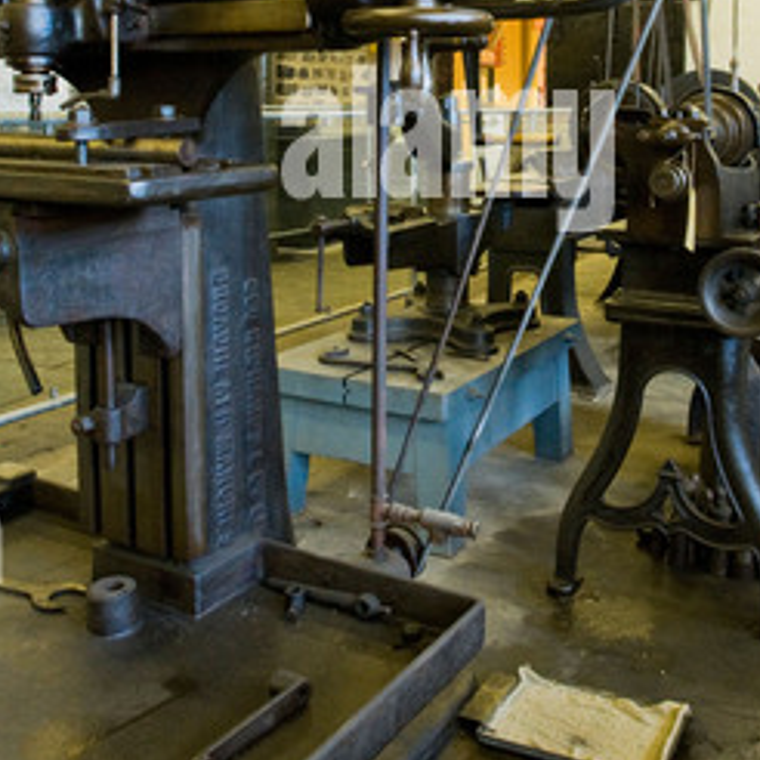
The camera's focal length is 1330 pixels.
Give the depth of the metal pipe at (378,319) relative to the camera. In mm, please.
Looks like 2448 mm.
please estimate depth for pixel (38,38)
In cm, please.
Estimated at 268.0 cm.
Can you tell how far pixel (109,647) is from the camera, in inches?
Close to 108.1 in.
